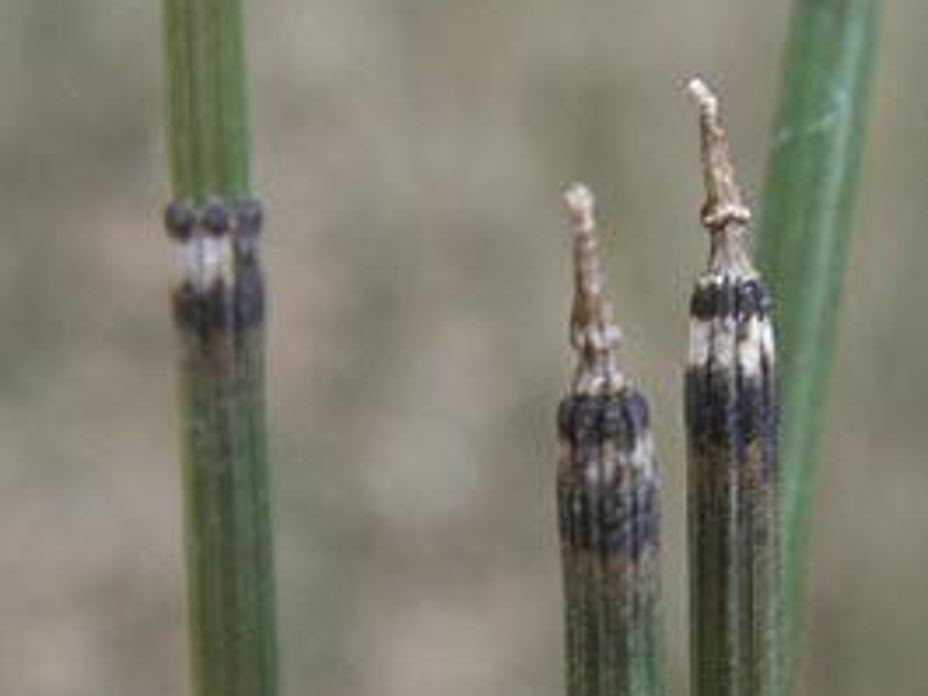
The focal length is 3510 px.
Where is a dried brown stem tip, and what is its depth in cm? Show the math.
Location: (590, 306)
Endpoints: (579, 187), (600, 393)
Apparent span = sqrt((600 - 579)**2 + (393 - 187)**2) = 207 px
Physical span ~ 1.2 cm
Distance = focal length * physical span / apparent span = 3510 * 1.2 / 207 = 20.3 cm
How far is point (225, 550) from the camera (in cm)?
24.0
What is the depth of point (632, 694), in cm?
20.9
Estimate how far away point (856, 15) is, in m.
0.252
